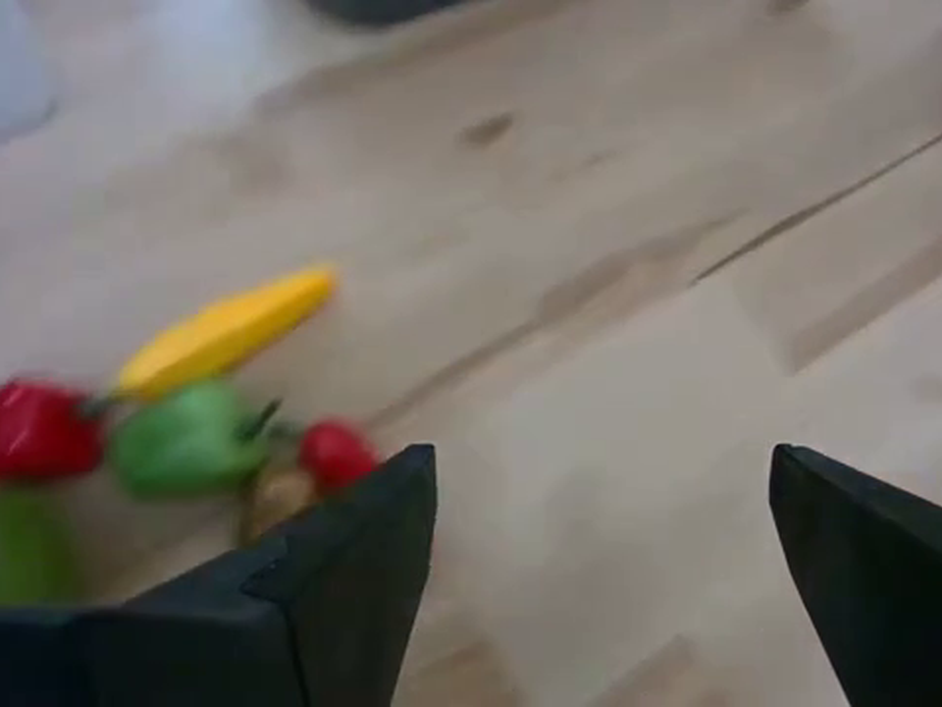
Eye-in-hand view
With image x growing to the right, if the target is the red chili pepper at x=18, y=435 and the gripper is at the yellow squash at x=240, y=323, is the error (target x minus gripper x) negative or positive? negative
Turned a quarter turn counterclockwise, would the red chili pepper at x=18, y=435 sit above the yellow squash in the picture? no
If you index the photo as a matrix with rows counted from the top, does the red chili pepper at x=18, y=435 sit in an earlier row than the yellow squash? no
